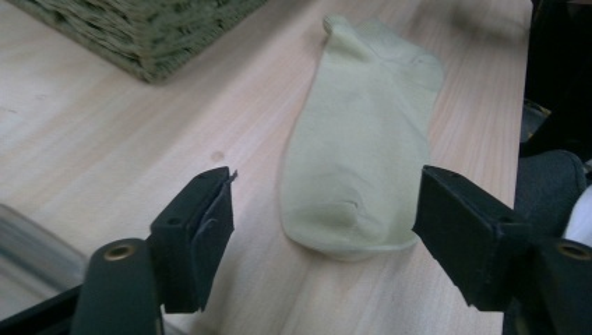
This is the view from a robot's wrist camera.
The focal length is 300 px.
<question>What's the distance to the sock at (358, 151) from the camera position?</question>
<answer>166 mm.</answer>
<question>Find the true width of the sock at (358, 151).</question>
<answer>81 mm.</answer>
